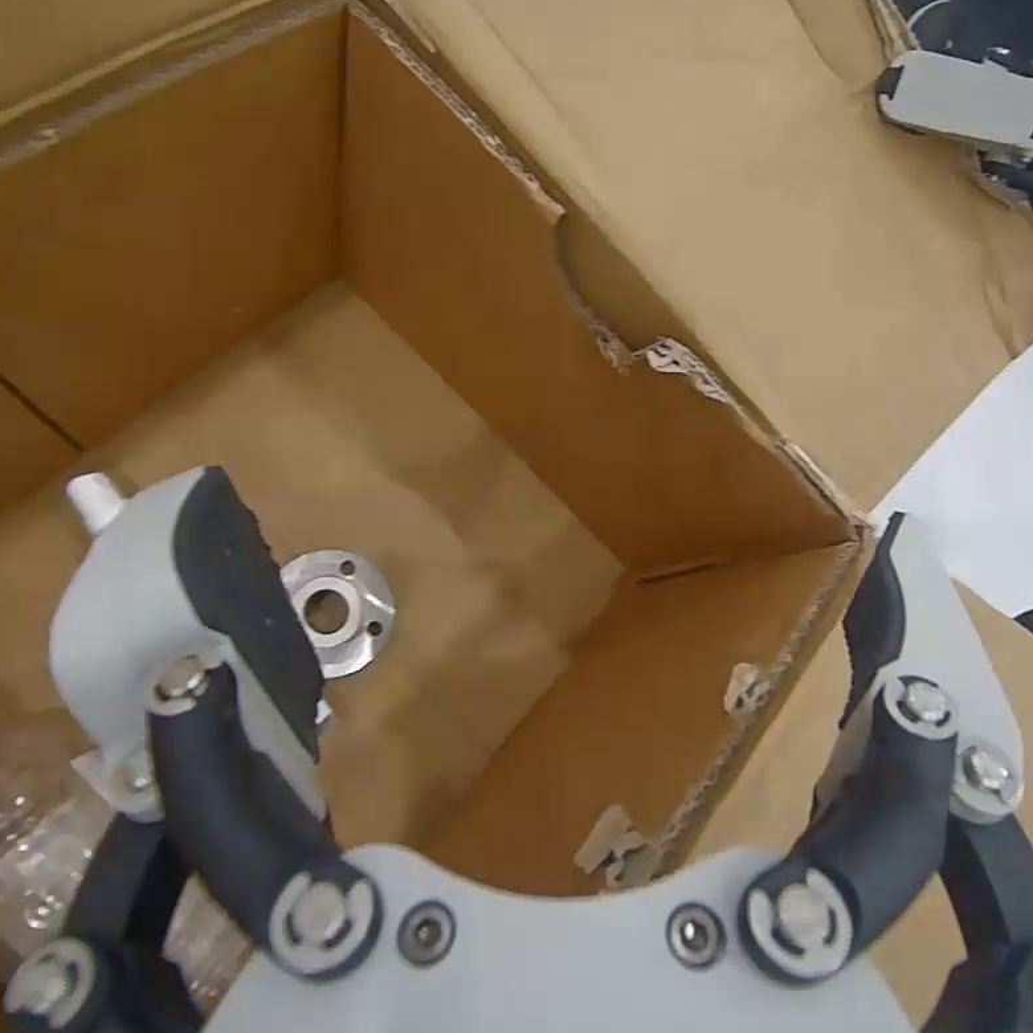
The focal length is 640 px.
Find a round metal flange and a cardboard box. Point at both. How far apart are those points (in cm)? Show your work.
Round metal flange: at (339, 596), depth ≈ 27.6 cm
Cardboard box: at (544, 276), depth ≈ 22.3 cm
Difference in the image plane ≈ 15.2 cm
Depth difference = 27.6 - 22.3 = 5.3 cm
Total distance = √(difference in the image plane² + depth difference²) = √(15.2² + 5.3²) = 16.1 cm
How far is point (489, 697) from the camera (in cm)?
30.0
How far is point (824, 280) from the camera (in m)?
0.206
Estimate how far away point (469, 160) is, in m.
0.208
